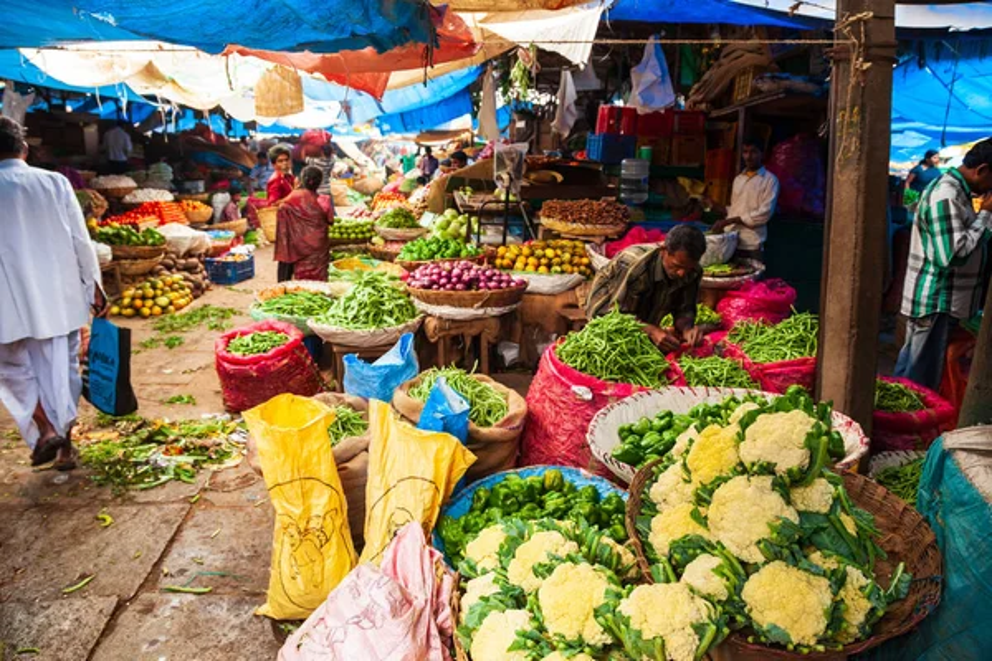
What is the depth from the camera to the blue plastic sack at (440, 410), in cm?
302.3
